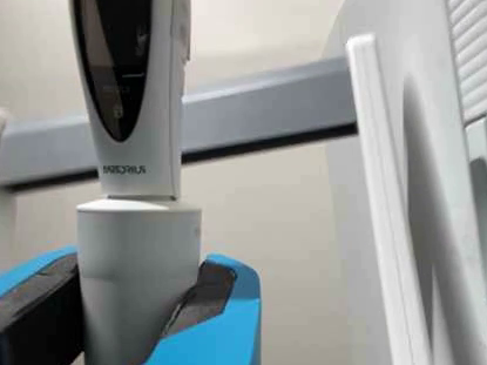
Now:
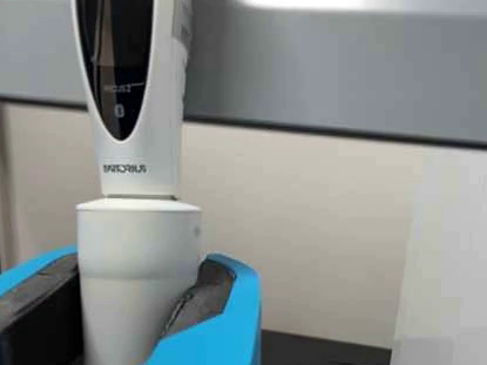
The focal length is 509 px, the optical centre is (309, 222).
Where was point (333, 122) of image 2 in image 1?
[236, 140]
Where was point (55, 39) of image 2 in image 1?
[82, 140]
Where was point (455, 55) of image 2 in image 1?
[286, 97]
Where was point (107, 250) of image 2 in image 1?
moved
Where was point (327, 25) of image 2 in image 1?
[224, 98]
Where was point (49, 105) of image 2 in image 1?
[81, 175]
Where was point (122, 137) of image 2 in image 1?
moved
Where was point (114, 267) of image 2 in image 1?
moved
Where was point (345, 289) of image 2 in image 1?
out of view
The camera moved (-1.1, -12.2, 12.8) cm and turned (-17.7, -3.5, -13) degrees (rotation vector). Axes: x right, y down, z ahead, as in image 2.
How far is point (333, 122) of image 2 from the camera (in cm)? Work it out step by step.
Match in image 1: (236, 140)
Lens distortion: small
Without the rotation = (236, 140) rotated by (17.7, 3.5, 13) degrees = (303, -46)
Shift in y = -46 − 122 = -168 px
Pixels from centre = -46 − 222 = -268 px
Depth = (focal length × move down − pixels from centre × move ahead) ÷ shift = (509 × (-12.2) − (-268) × 12.8) ÷ (-168) = (-6209.8 − (-3430.4)) ÷ (-168) = -2779.4 ÷ (-168) = 16.5 cm
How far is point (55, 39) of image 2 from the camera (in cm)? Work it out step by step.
Match in image 1: (82, 140)
Lens distortion: too large to triangulate
Depth by eye ≈ 19.0 cm
